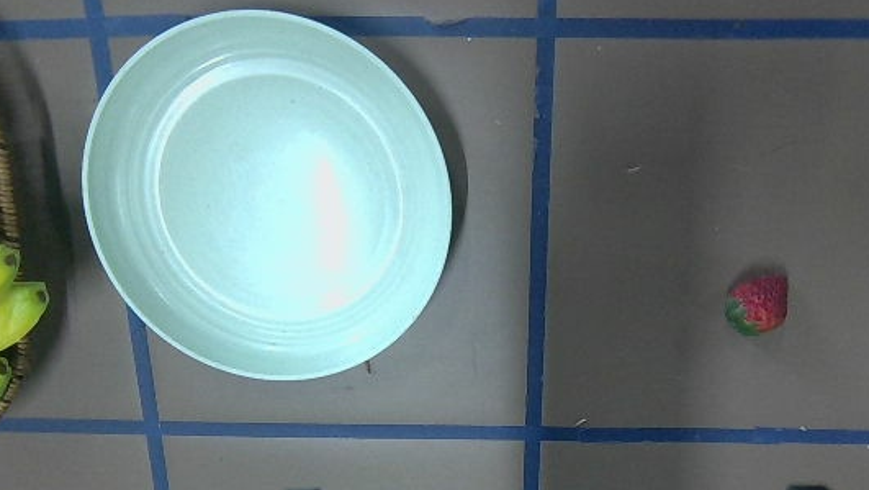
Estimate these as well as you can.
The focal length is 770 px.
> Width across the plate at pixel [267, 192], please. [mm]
It's about 196 mm across.
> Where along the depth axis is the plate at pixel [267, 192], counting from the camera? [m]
The camera is 0.422 m from the plate at pixel [267, 192].
